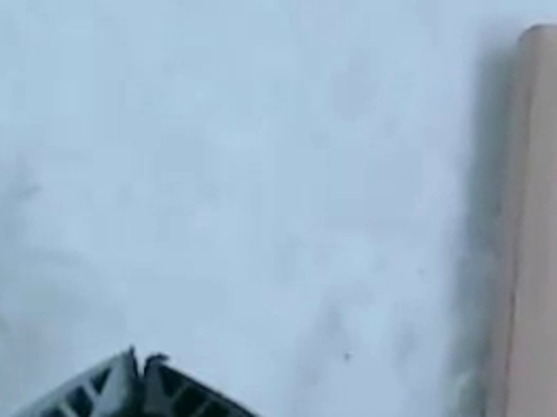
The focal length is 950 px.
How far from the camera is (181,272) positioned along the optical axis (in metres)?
0.152

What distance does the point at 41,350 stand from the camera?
0.147 m

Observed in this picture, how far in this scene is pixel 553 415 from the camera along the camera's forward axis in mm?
151

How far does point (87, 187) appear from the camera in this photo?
0.152m

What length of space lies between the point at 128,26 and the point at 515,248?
0.073 metres

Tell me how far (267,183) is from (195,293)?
2.2cm

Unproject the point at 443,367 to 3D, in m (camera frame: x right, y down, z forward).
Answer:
(0.026, 0.025, 0.156)

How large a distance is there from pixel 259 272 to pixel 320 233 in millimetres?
12

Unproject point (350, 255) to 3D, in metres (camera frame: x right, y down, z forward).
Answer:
(0.012, 0.008, 0.157)

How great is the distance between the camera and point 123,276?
0.495 feet

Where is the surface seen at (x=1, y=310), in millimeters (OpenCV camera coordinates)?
(-44, 16, 147)

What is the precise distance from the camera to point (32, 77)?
154 mm

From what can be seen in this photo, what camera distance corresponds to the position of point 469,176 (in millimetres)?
162

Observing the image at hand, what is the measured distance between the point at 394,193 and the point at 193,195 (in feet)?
0.109

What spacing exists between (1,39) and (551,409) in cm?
10.6

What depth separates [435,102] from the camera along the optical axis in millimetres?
163

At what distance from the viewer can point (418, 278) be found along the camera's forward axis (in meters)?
0.158
